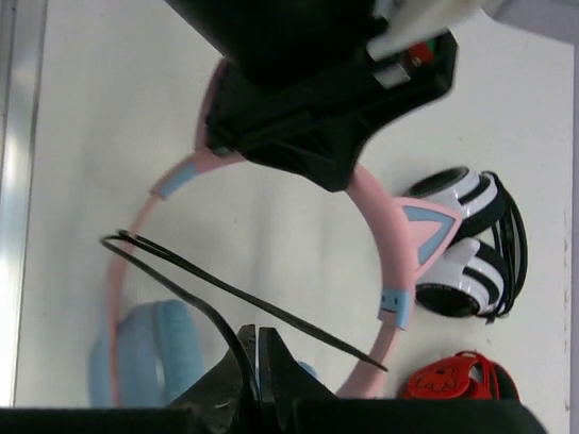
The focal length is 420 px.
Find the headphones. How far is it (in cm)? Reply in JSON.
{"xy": [476, 279], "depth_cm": 37.9}
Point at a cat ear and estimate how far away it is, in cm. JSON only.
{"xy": [433, 222], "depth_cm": 24.7}
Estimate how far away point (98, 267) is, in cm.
31.9
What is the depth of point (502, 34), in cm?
54.1
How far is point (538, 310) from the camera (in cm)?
56.2
